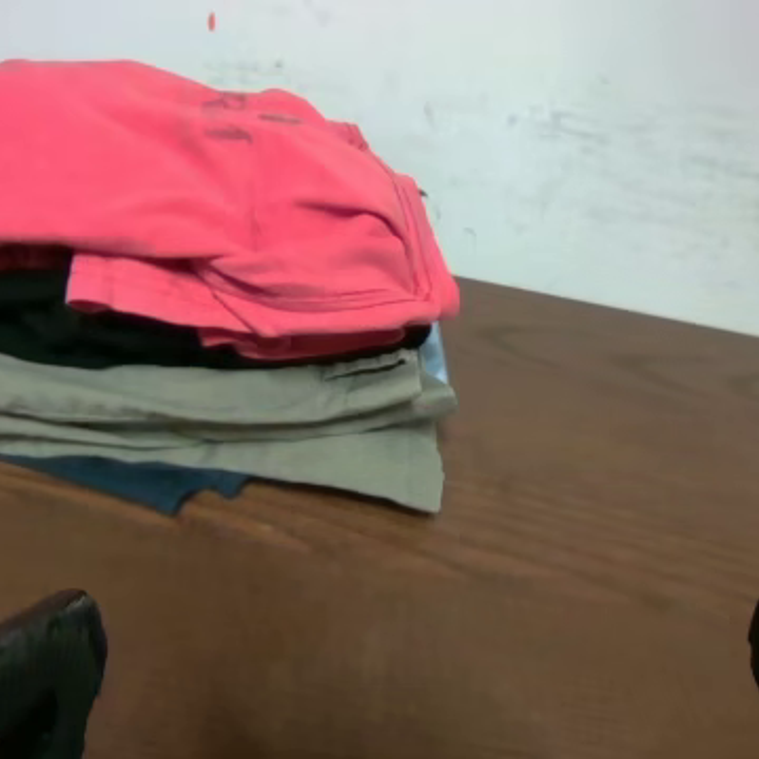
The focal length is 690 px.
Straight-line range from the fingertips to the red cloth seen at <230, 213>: 25cm.
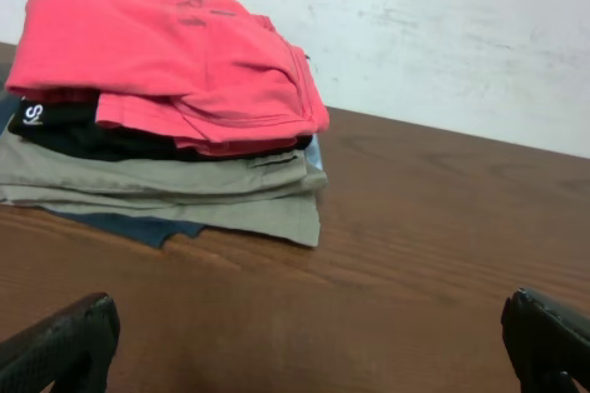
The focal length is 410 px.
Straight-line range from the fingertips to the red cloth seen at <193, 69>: 25cm.
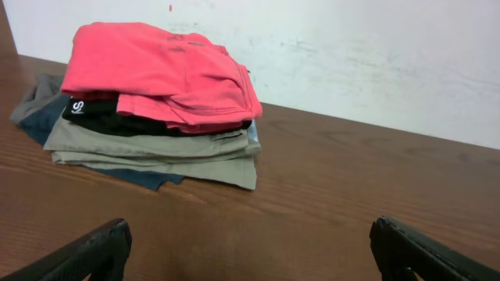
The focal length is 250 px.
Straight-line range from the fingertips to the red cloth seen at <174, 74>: 25cm.
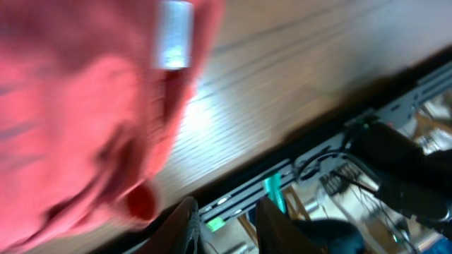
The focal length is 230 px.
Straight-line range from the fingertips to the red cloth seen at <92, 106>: 9cm.
